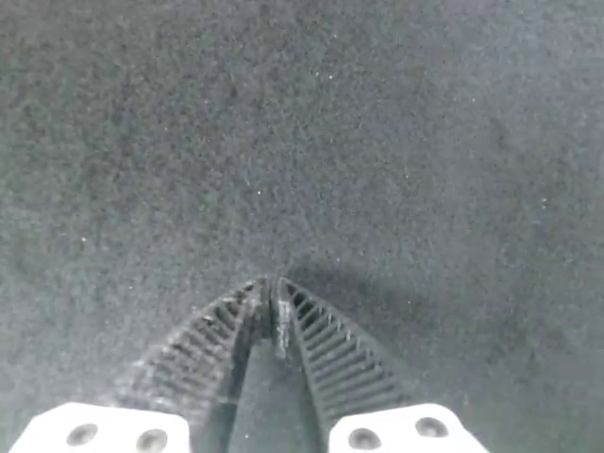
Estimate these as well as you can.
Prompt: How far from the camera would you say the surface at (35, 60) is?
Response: I'd estimate 13.7 centimeters.

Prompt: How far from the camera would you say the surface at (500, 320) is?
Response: I'd estimate 14.5 centimeters.

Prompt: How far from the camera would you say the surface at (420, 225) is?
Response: I'd estimate 14.4 centimeters.

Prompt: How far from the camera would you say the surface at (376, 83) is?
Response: I'd estimate 14.5 centimeters.

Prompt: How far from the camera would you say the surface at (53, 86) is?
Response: I'd estimate 13.7 centimeters.

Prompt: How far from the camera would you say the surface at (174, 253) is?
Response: I'd estimate 13.8 centimeters.

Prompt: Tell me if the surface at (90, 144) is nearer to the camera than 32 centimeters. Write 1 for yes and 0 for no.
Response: 1

